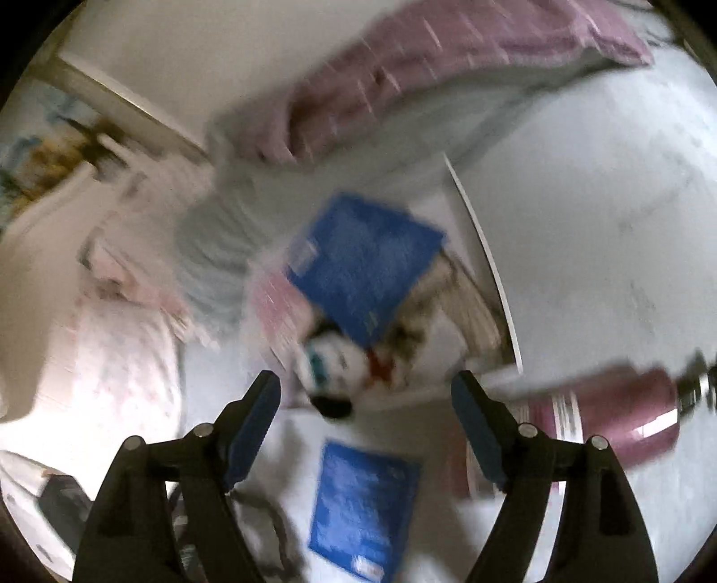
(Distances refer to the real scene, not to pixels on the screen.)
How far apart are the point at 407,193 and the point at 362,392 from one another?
0.588ft

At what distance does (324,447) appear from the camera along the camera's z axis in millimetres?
219

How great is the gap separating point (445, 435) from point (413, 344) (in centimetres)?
6.9

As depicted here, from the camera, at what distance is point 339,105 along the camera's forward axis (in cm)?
23.2

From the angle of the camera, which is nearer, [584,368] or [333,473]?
[584,368]

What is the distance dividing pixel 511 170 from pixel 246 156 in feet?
1.828

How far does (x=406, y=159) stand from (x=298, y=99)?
16.1 cm

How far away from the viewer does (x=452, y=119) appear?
21.7cm

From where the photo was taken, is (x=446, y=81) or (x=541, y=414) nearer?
(x=541, y=414)

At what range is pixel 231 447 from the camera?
0.064 meters

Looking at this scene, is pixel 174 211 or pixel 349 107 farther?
pixel 174 211

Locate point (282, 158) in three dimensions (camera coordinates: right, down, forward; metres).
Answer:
(-0.091, -0.155, 0.263)

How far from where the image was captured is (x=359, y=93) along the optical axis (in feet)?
0.717

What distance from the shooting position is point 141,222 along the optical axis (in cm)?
58.9

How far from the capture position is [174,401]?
46.9cm

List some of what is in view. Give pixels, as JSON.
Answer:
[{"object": "mauve bottle", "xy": [628, 413]}]

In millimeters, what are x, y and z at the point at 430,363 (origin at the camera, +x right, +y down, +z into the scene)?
(39, 37, 157)

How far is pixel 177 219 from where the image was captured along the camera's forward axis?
37.3 centimetres
